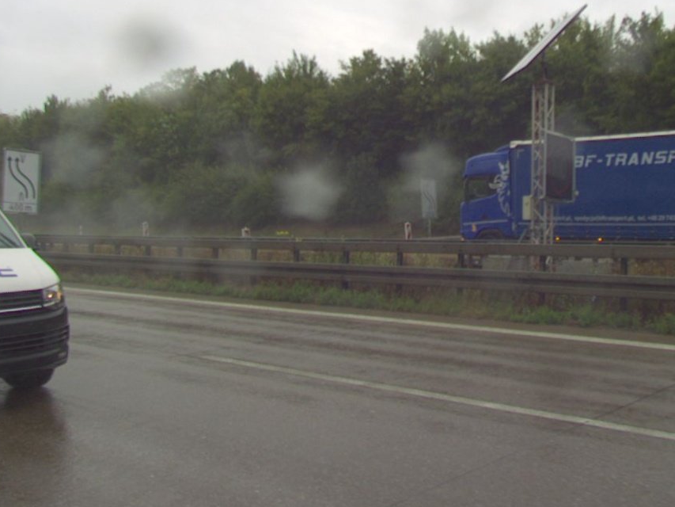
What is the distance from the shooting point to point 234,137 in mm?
58444

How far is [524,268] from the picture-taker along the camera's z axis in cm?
1348

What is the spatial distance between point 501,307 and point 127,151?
6037 centimetres

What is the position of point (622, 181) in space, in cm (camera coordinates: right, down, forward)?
(866, -213, 2338)

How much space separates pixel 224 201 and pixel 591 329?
46685 mm

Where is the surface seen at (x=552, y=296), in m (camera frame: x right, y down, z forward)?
(3.21, 0.62, 11.59)

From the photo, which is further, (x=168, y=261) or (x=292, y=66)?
(x=292, y=66)

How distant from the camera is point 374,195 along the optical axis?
47.5 m

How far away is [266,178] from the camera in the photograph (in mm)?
50865

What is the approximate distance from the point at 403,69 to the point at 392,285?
121ft

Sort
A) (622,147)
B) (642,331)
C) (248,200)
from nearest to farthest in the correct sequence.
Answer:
(642,331), (622,147), (248,200)

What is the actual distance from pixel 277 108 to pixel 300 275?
137ft

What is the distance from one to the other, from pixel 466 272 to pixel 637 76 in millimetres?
27427

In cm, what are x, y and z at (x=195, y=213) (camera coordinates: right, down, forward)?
(-1011, -279, 5702)

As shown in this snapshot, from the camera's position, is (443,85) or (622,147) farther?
(443,85)

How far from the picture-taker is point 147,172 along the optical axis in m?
68.6

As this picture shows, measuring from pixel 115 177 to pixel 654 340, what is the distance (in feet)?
206

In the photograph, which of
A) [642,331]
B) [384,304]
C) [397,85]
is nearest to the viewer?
[642,331]

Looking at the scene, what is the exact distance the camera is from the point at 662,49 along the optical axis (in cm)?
3816

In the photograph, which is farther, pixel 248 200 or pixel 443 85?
pixel 248 200

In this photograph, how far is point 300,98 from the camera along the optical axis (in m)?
54.3

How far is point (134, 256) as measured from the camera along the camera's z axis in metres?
19.6

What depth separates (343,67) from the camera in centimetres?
5477
